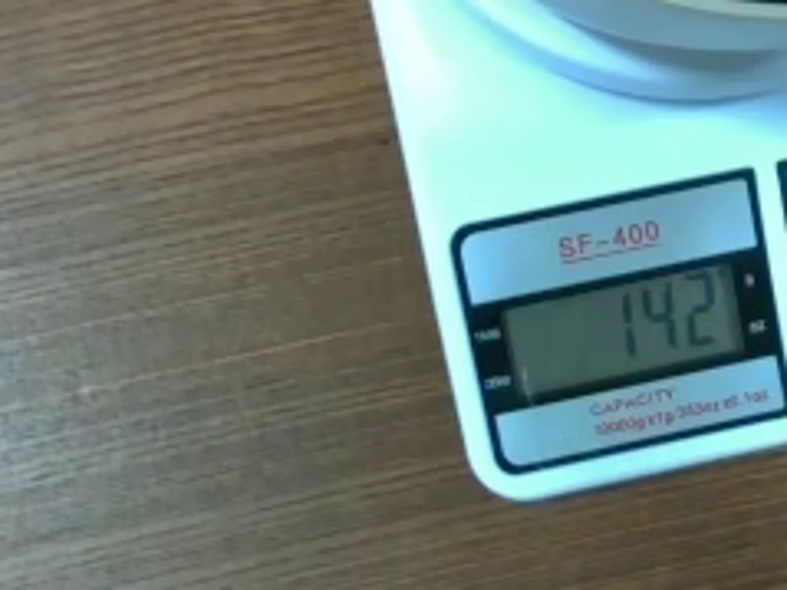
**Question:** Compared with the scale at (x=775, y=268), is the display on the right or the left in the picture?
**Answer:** Left.

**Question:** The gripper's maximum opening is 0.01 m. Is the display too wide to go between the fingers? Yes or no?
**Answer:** Yes.

